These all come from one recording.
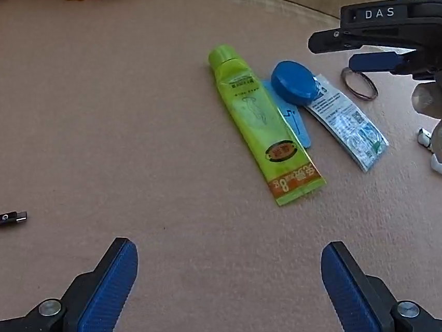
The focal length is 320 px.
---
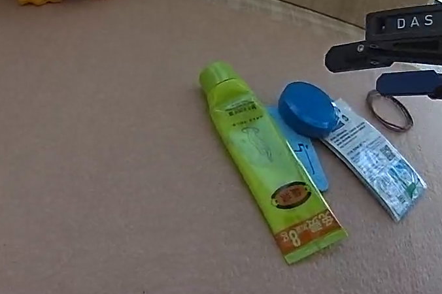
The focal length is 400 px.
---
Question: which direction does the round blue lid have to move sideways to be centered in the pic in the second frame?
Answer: left

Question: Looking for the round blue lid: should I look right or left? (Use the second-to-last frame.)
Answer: right

